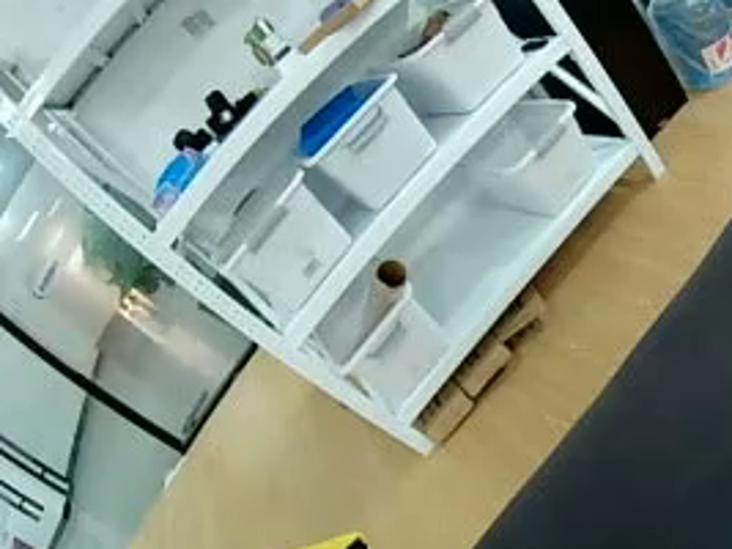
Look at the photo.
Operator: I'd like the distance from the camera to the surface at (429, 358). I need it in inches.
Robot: 60.6 in
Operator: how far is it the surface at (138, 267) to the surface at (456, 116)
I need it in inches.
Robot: 80.1 in
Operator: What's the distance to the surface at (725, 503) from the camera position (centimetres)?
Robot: 26.2 cm
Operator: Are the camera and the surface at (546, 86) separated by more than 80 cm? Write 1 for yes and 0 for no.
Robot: 1
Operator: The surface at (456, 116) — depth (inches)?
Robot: 58.2 in
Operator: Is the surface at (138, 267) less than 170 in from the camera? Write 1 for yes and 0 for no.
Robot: 1
